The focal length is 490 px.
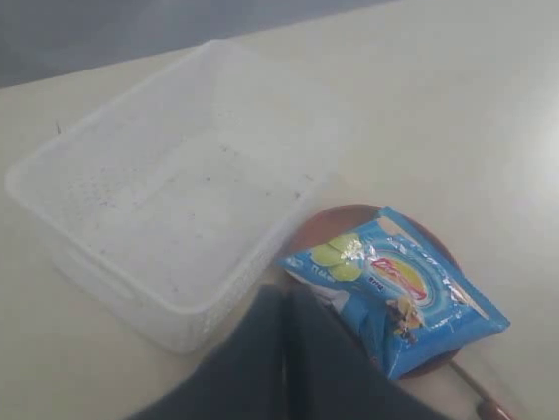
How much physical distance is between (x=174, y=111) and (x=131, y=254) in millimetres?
127

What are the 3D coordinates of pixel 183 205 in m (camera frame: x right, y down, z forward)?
(-0.082, -0.004, 0.416)

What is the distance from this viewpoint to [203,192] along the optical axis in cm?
42.8

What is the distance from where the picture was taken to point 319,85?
56.8 centimetres

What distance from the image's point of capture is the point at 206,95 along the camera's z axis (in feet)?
1.474

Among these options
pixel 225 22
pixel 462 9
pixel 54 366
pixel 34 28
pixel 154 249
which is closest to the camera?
pixel 54 366

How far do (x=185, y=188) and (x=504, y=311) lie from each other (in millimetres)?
289

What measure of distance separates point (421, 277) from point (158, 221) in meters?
0.211

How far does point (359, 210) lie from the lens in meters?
0.415

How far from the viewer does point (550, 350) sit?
39.2 cm

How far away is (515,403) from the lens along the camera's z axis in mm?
359

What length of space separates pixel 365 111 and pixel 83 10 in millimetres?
313

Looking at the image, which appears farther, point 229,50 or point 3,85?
point 3,85

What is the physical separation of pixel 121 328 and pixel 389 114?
1.206 ft

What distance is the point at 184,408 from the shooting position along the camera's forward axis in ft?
0.211

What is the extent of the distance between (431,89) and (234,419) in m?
0.599

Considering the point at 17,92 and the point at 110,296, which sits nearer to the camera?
the point at 110,296

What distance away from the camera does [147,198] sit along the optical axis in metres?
0.414

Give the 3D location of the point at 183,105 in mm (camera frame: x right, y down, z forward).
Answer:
(-84, -91, 426)

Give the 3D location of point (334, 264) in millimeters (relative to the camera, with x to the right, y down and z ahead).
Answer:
(38, 38, 339)

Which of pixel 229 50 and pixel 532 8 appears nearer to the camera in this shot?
pixel 229 50

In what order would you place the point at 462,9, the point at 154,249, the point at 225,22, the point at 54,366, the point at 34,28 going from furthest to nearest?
1. the point at 462,9
2. the point at 225,22
3. the point at 34,28
4. the point at 154,249
5. the point at 54,366

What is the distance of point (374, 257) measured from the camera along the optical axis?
35.2 cm
